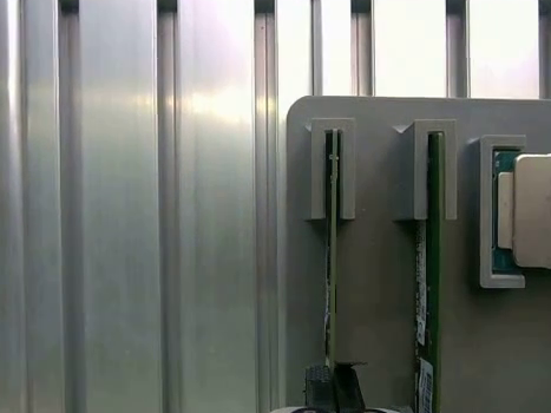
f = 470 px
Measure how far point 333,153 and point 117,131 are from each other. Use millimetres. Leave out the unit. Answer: 92
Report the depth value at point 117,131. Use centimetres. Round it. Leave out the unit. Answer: 20
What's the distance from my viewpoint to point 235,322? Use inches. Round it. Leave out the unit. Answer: 7
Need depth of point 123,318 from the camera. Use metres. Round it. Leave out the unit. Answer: 0.19
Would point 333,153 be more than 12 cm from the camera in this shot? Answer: Yes.
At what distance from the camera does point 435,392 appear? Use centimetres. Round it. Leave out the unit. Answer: 15
